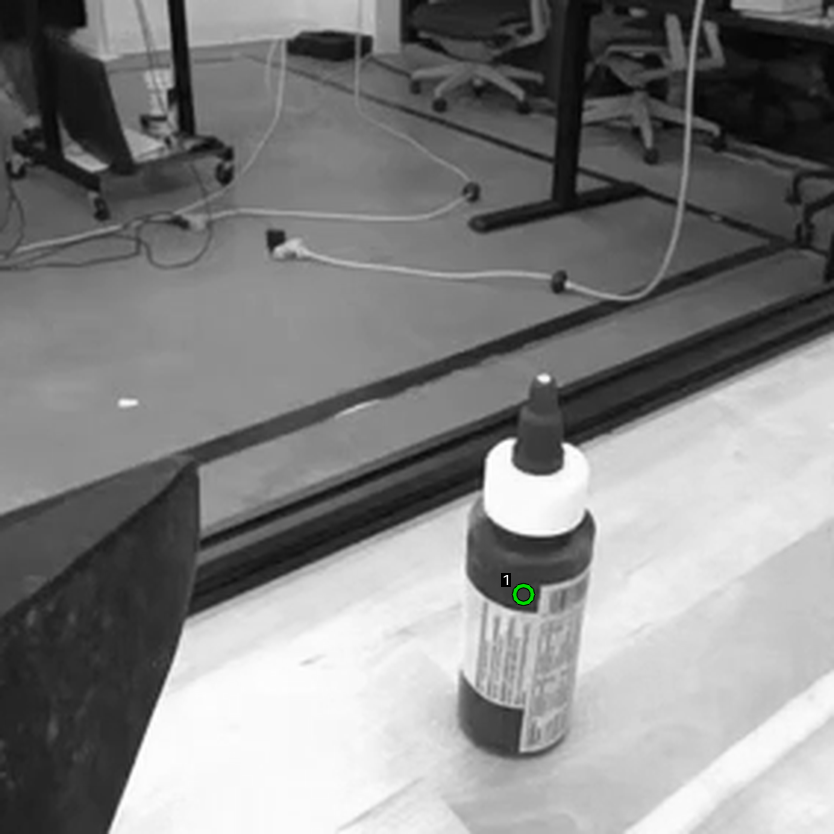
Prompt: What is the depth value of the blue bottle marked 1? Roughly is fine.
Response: ~0.25 m

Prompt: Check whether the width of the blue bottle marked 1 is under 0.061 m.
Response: Yes

